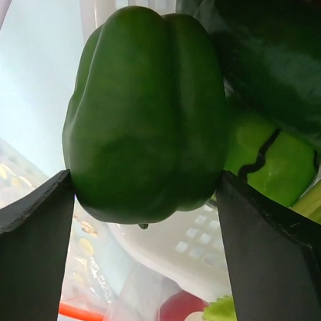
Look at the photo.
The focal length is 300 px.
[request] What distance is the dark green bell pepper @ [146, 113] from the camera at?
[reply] 10.4cm
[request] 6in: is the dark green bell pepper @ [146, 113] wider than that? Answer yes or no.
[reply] No
